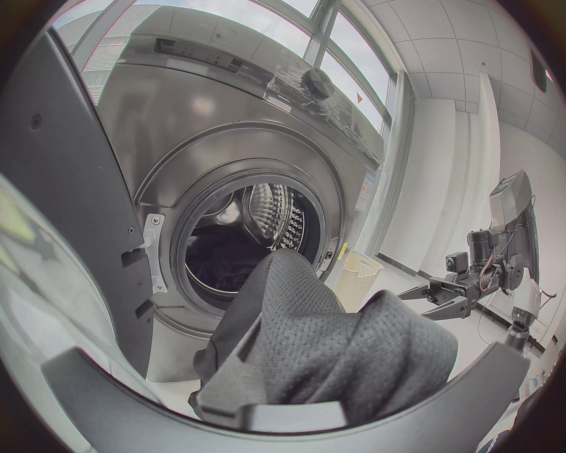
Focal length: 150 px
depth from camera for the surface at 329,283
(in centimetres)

44 centimetres from the camera.

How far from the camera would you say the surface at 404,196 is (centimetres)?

It's 192 centimetres away.

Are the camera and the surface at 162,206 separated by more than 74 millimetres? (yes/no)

yes

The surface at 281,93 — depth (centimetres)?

That's 18 centimetres.

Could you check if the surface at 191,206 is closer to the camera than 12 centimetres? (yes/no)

no

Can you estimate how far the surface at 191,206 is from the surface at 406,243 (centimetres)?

About 262 centimetres, straight-line.

